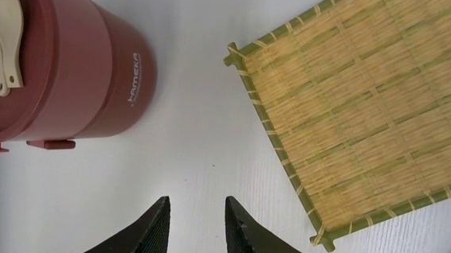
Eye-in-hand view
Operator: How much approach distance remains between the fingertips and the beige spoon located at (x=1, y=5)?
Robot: Approx. 14.6 cm.
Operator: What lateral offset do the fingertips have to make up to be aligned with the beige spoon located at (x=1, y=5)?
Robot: 13.9 cm left.
